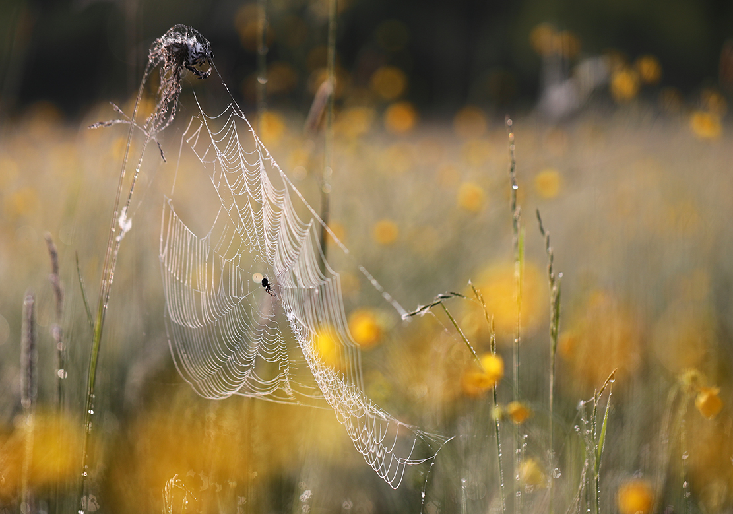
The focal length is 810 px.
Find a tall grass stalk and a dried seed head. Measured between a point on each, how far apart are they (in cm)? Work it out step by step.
Tall grass stalk: pixel (171, 61), depth ≈ 48.6 cm
Dried seed head: pixel (173, 64), depth ≈ 48.6 cm
Difference in the image plane ≈ 0.2 cm
Depth difference = 48.6 - 48.6 = 0.0 cm
Straight-line distance = sqrt(difference in the image plane^2 + depth difference^2) = sqrt(0.2^2 + 0.0^2) = 0.2 cm
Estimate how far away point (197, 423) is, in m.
0.72
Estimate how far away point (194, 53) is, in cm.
48.4
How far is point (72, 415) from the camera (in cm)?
69.1
